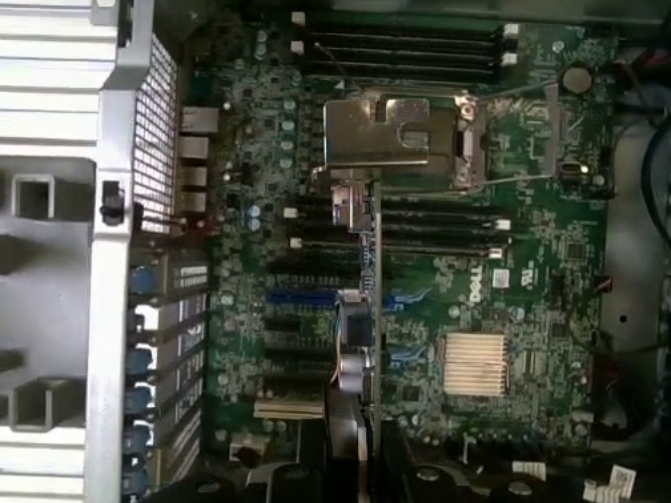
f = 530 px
Check which of point 258,181 and the spot @ 353,350 is farther from the camera.
Depth comparison of point 258,181 and the spot @ 353,350: the farther is point 258,181.

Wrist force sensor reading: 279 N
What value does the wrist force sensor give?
279 N

Range to point 27,115?
The camera depth at point 27,115 is 0.395 metres.

Let me know the depth of the motherboard @ 473,241.
From where the picture was taken, the motherboard @ 473,241 is about 0.376 metres away.

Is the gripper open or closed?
Closed on a held part

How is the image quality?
The image is slightly soft and grainy, with bright glare on the metal case at the left.

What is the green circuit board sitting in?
The green circuit board is inside an open metal computer case.

